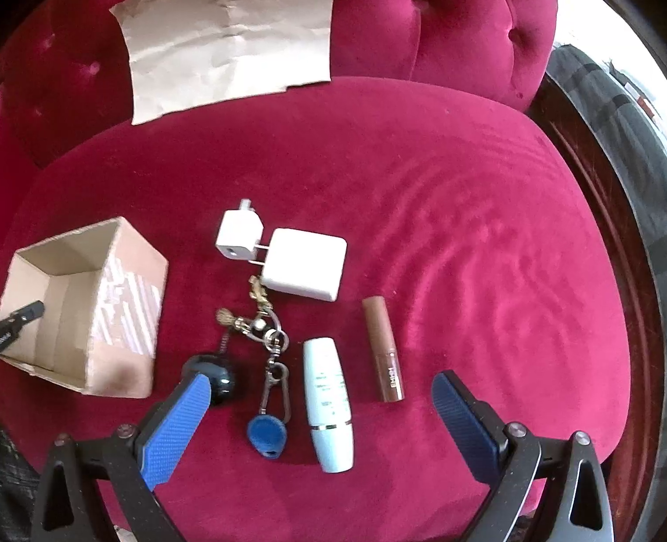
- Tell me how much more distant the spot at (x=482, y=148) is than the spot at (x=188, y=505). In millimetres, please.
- 145 millimetres
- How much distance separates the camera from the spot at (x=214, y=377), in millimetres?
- 138 millimetres
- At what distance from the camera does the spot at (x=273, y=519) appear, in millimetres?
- 129 millimetres
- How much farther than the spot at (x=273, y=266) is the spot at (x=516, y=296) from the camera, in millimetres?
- 30 millimetres
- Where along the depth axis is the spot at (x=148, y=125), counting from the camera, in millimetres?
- 284 millimetres
